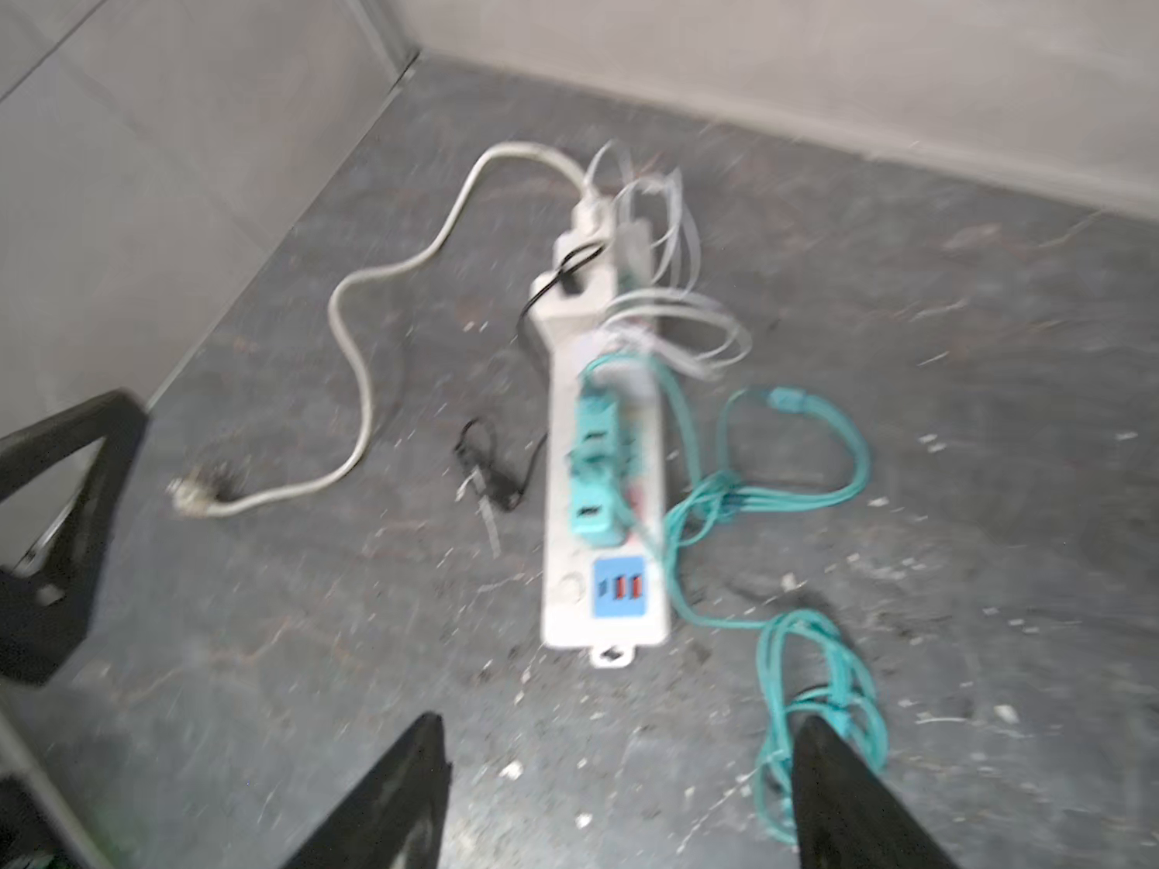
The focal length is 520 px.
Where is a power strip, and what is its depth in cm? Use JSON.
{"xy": [605, 605], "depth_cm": 32.0}
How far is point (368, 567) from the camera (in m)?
0.396
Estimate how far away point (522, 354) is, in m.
0.436
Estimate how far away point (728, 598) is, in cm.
33.5
